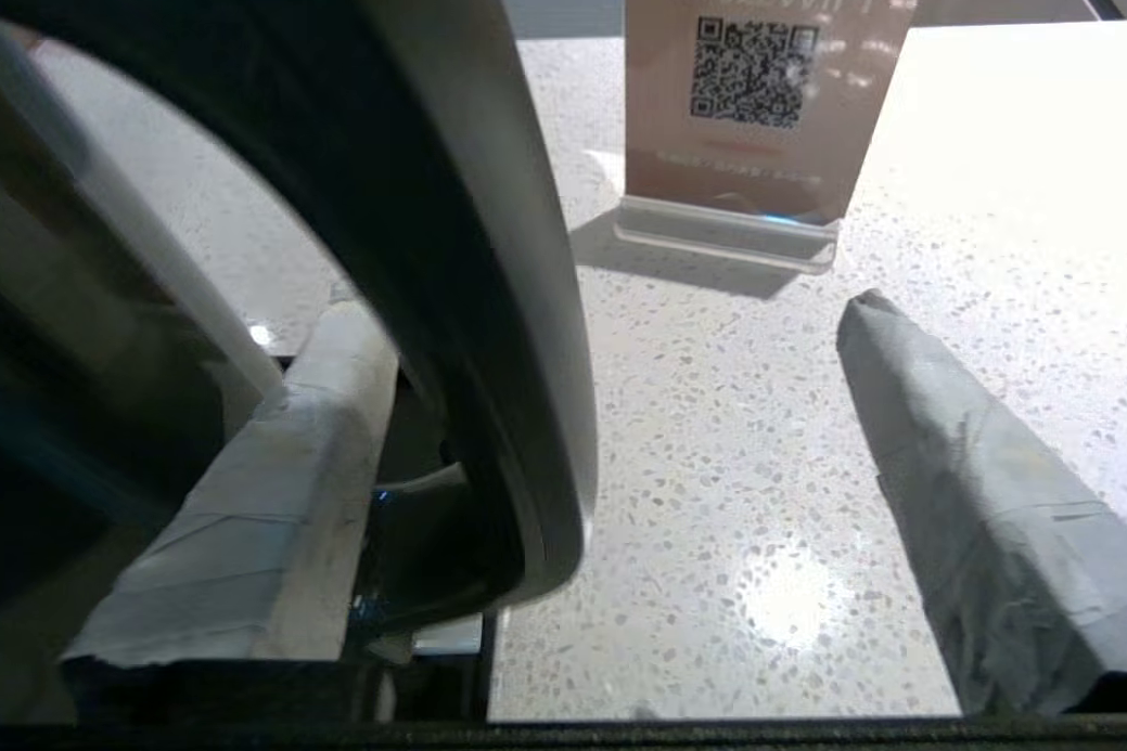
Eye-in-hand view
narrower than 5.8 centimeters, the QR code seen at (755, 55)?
Yes
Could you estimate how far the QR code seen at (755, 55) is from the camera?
26.1 centimeters
